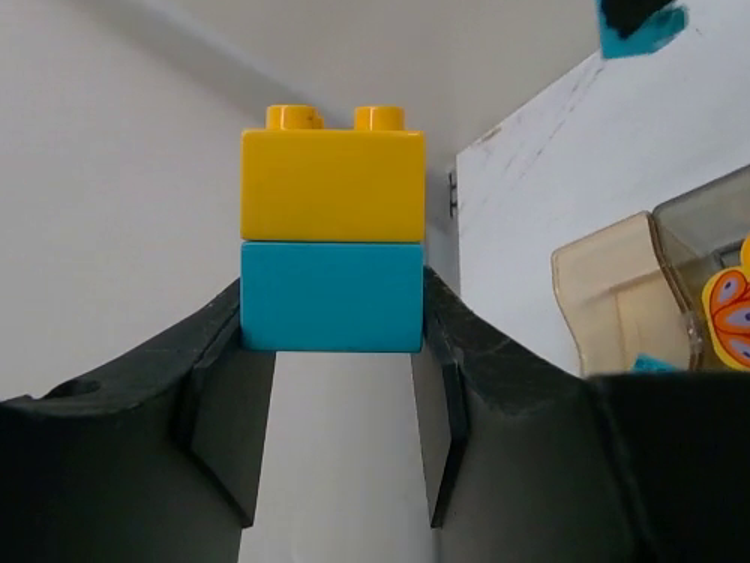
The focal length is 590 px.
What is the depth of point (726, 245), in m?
0.39
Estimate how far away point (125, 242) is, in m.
0.49
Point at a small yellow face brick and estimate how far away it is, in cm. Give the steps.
Location: (338, 186)
Edges: (242, 173), (425, 173)
Size in pixels = 425 - 242 = 183 px
Real size ≈ 3.3 cm
Depth = focal length · real size / size in pixels = 590 · 3.3 / 183 = 10.6 cm
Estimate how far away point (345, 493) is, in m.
0.52
